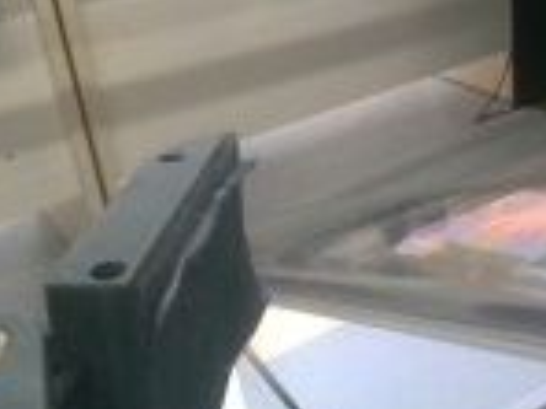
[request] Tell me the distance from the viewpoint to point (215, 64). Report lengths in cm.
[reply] It's roughly 149.0cm from the lens.
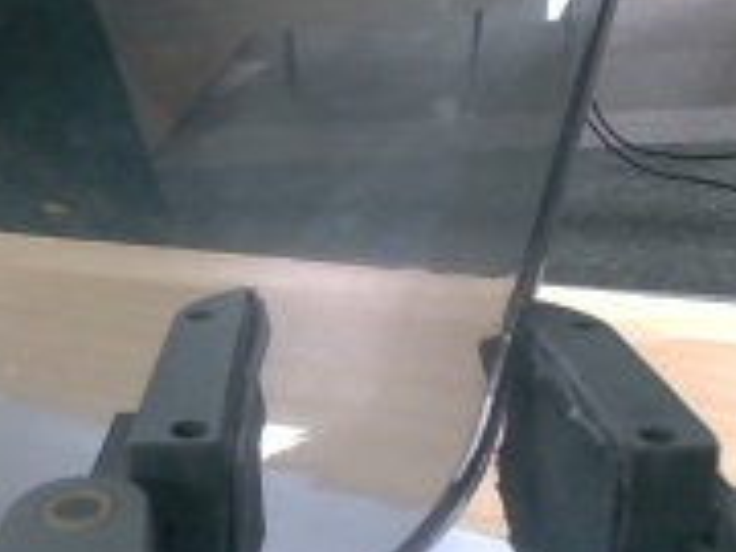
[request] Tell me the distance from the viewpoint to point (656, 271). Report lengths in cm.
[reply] It's roughly 121.6cm from the lens.
